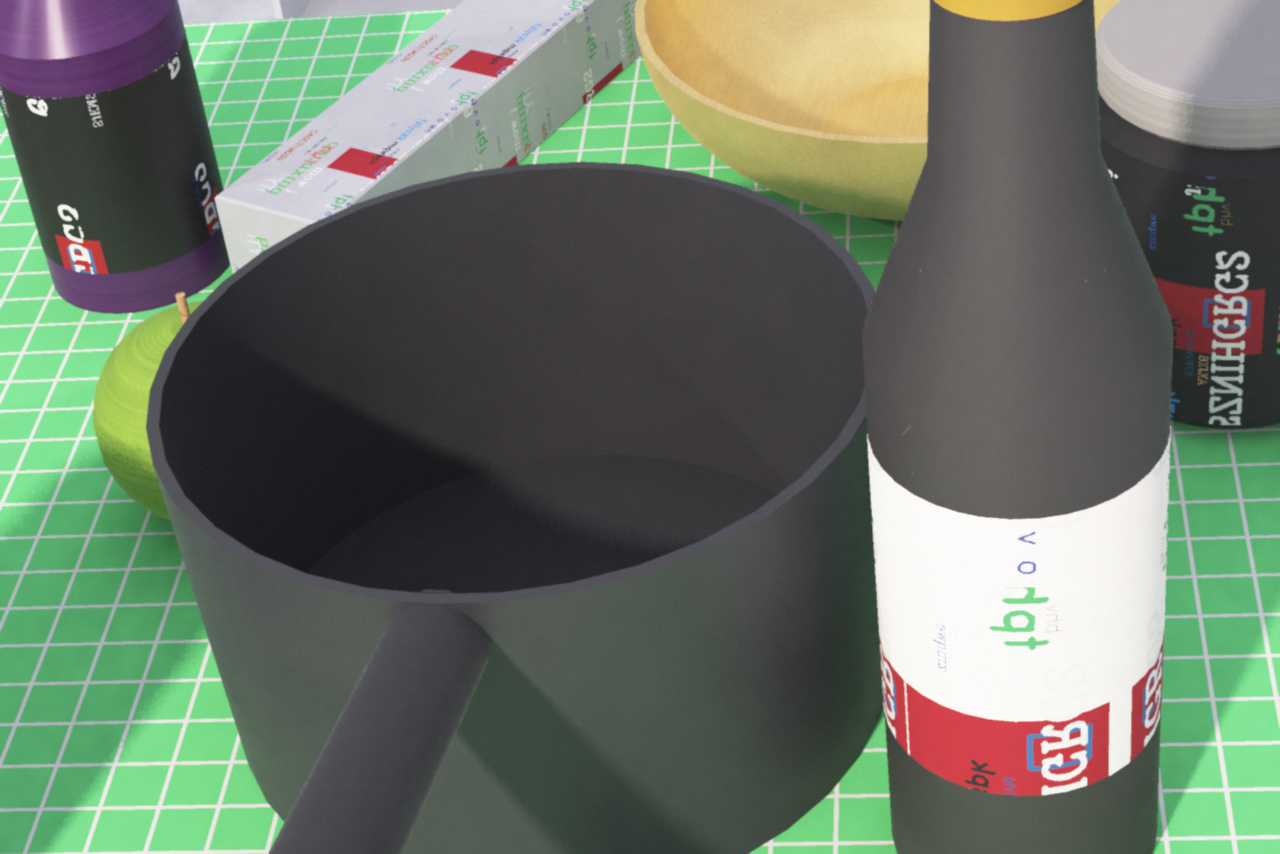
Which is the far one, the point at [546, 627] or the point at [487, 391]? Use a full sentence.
Of the point at [546, 627] and the point at [487, 391], the one sitting further away is the point at [487, 391].

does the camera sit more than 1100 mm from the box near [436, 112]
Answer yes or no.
no

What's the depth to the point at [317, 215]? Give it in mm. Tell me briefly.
The depth of the point at [317, 215] is 745 mm.

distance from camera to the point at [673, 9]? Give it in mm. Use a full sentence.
In this image, the depth of the point at [673, 9] is roughly 811 mm.

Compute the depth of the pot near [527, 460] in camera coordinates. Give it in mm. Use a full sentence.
The camera is separated from the pot near [527, 460] by 688 mm.

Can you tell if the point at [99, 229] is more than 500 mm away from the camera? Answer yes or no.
yes

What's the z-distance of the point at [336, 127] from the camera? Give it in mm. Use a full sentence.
The point at [336, 127] lies at roughly 786 mm from the camera.

